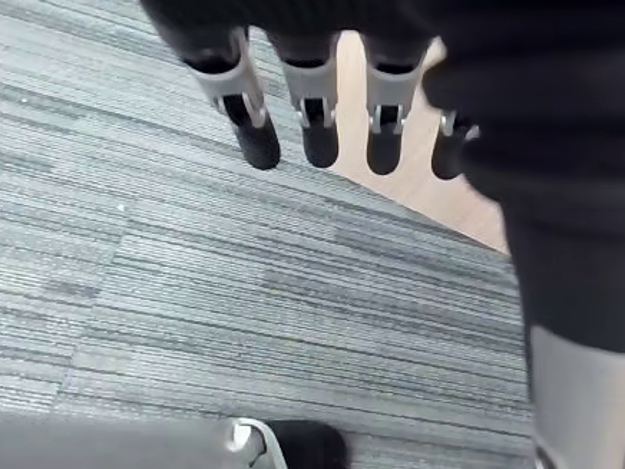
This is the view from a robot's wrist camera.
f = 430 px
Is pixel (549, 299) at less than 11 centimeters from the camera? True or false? true
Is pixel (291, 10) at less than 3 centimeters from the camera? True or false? false
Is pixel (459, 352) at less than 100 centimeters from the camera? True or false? true
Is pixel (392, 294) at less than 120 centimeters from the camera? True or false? true
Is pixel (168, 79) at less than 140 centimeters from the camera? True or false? true
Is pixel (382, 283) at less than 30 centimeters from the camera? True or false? false
